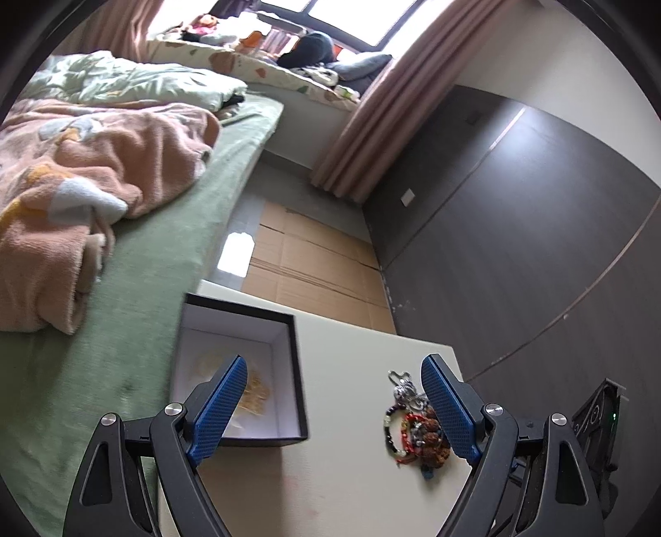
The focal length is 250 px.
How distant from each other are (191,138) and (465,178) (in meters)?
1.072

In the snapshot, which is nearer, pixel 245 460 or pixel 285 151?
pixel 245 460

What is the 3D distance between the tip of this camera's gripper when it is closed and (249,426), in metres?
0.133

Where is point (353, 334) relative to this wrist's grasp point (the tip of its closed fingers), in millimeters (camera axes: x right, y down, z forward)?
(28, 30, 211)

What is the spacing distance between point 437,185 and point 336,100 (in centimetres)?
81.4

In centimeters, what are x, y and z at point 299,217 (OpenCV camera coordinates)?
(-17.6, -37.1, 131.6)

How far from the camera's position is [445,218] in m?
1.028

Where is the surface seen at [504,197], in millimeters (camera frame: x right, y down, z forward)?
(645, -338, 756)

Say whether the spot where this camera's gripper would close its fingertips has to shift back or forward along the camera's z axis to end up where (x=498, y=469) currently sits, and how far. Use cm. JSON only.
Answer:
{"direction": "back", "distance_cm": 8.7}

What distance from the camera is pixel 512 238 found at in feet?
2.298

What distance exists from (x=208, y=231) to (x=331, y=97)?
141.2cm

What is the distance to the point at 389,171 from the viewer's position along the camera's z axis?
1.594 metres

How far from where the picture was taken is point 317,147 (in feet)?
4.871

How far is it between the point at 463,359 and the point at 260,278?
78.2 cm

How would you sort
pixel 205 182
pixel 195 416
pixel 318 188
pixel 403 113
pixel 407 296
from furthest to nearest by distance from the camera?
pixel 318 188
pixel 403 113
pixel 407 296
pixel 205 182
pixel 195 416

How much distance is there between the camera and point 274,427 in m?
0.206

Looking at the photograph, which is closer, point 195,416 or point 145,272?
point 195,416

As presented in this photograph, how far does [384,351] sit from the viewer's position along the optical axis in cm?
35.2

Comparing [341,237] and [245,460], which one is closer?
[245,460]

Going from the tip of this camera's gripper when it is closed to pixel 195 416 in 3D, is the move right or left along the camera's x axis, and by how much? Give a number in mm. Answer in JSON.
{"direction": "left", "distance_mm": 46}

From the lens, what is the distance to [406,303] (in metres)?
1.110

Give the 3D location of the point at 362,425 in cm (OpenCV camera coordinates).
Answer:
(3.4, 15.6, 25.7)

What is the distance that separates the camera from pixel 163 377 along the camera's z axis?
0.600 ft

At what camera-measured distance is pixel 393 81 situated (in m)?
1.048

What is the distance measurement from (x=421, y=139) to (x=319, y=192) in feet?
2.521

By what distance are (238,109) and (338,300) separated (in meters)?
0.839

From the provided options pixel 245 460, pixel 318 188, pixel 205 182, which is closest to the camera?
pixel 245 460
